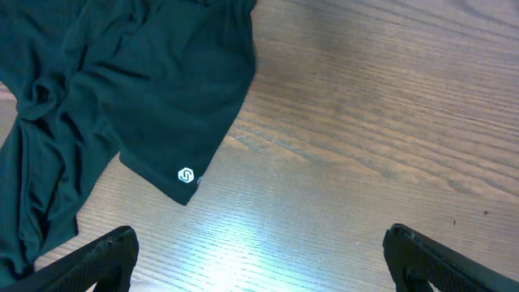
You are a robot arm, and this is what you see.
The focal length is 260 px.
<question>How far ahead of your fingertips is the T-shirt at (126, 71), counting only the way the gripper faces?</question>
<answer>25.7 cm</answer>
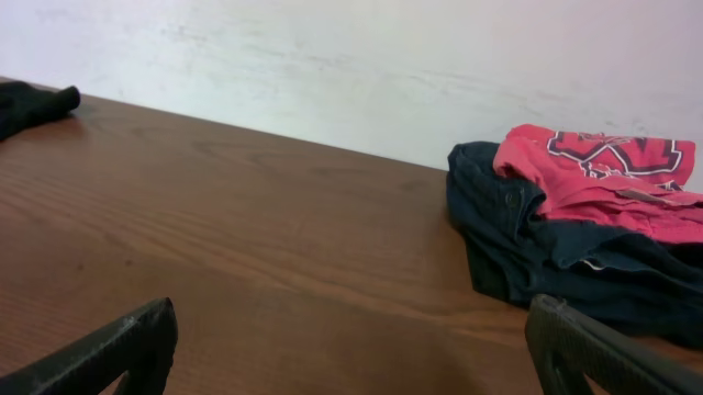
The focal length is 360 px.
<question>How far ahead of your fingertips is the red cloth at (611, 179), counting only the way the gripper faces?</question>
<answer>25.8 cm</answer>
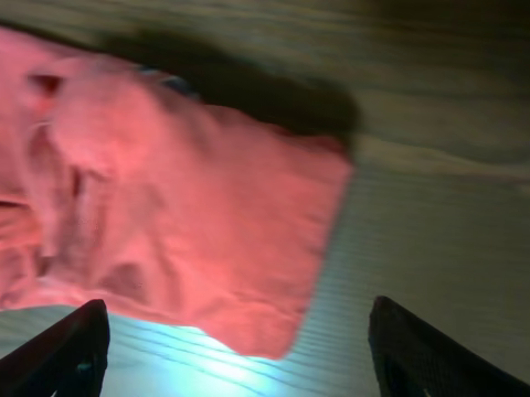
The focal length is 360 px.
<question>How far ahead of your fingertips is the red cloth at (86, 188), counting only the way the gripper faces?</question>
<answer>12.6 cm</answer>
